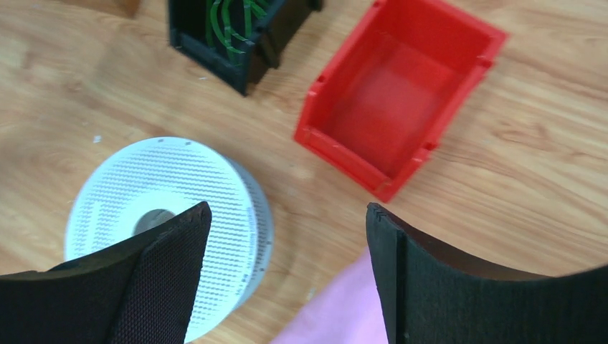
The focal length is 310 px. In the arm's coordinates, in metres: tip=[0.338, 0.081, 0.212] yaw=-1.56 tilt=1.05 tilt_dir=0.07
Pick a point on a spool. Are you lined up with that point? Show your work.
Spool: pixel (165, 173)
Where the gripper would land if it went straight down: (316, 219)
Offset right in the image ≈ -0.144 m
Offset up in the image ≈ 0.043 m
Image right, in the arm's axes = (cos(yaw), sin(yaw)) = (cos(-1.56), sin(-1.56)) = (0.011, -1.000)
Image up, in the arm's axes = (-sin(yaw), cos(yaw)) = (1.000, 0.011)
Move = offset right * image right + offset up * image up = -0.144 * (0.011, -1.000) + 0.043 * (1.000, 0.011) = (0.041, 0.144) m
Target = tip + move = (0.338, 0.081) + (0.041, 0.144) = (0.379, 0.225) m
Distance to move = sqrt(0.041^2 + 0.144^2) = 0.150 m
Lined up (within 0.02 m)? 0.150 >= 0.02, so no
